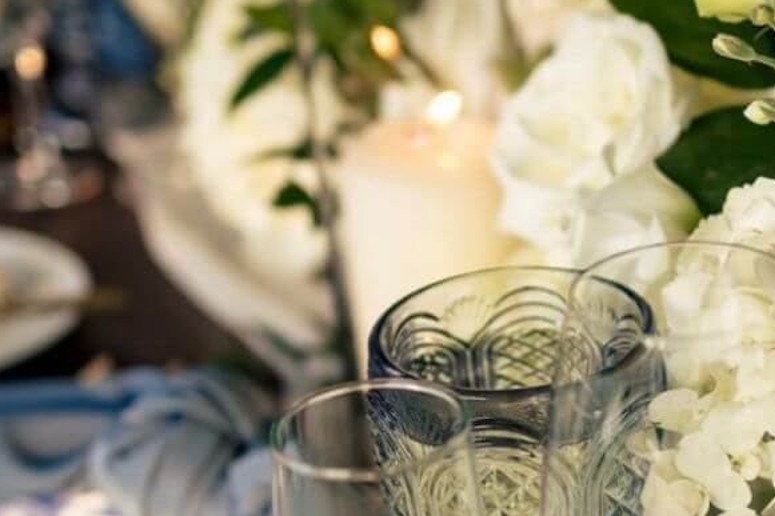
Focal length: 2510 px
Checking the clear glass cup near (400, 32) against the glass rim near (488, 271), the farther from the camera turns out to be the clear glass cup.
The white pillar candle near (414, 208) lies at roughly 92.6 centimetres from the camera.
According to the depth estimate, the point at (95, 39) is 140.2 centimetres from the camera.
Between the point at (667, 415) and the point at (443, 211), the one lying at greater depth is the point at (443, 211).
